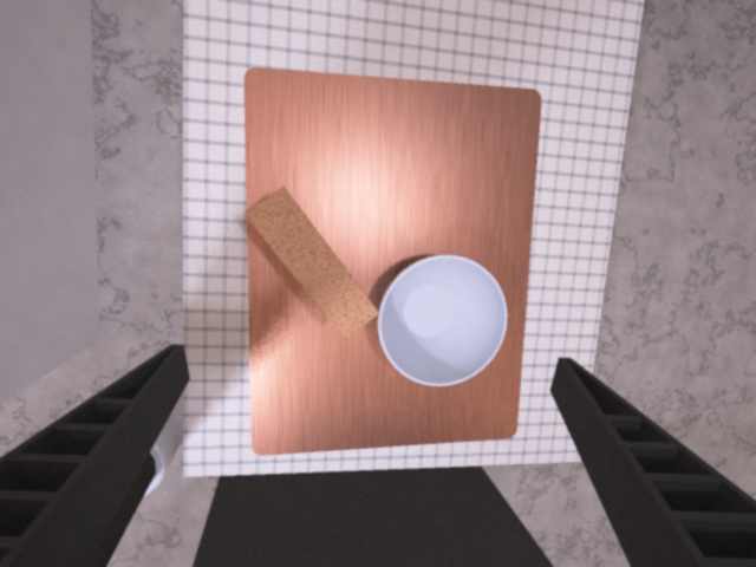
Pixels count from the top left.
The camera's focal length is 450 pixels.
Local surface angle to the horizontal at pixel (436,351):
41°
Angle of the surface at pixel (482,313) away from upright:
37°
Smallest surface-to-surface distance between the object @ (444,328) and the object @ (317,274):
1.2 cm
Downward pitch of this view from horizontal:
77°
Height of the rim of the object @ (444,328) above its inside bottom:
6.3 cm
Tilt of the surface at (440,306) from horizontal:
0°
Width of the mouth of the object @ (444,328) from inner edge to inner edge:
15.4 cm
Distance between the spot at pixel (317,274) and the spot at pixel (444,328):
23.0 cm
